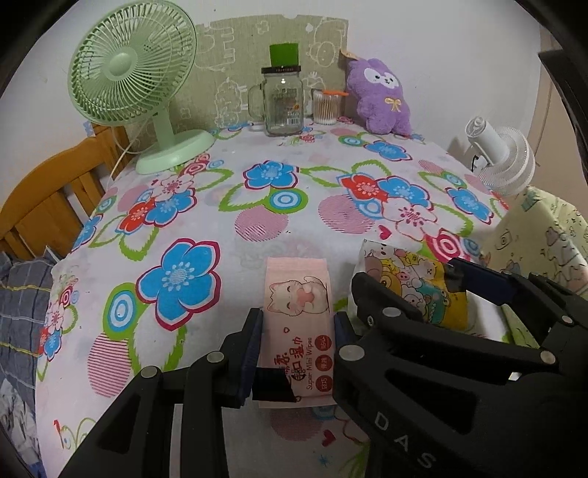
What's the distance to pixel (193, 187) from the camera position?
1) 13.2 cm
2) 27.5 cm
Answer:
2)
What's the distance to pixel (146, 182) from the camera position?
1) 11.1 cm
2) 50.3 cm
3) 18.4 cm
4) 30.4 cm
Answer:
4)
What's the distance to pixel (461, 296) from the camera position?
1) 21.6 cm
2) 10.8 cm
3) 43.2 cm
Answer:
2)
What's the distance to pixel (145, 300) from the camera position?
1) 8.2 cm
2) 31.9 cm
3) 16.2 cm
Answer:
3)
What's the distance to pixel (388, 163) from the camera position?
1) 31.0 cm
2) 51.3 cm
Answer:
1)
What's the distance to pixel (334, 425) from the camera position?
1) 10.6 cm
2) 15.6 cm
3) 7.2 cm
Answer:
1)
